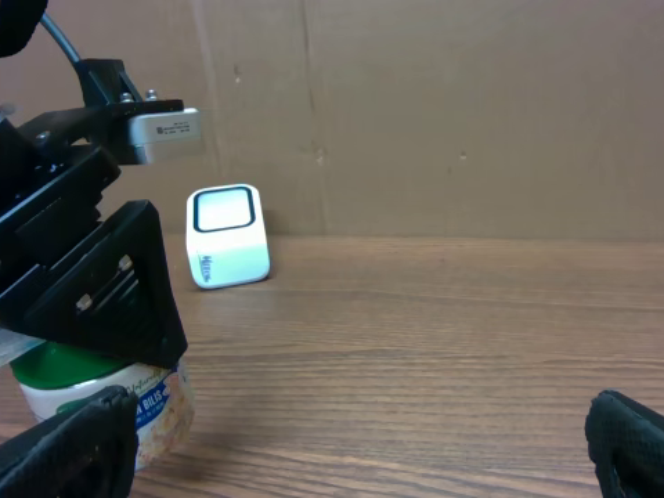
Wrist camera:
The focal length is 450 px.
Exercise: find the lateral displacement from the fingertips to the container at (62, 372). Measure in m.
left: 0.132

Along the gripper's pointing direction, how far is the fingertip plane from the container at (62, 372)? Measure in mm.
76

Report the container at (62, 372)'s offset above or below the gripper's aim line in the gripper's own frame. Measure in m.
down: 0.055

